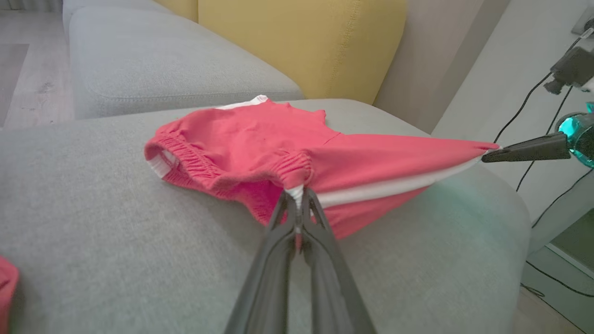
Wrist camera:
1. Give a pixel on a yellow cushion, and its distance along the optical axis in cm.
<301, 42>, 73 cm
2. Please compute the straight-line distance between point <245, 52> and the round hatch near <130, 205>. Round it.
round hatch not found
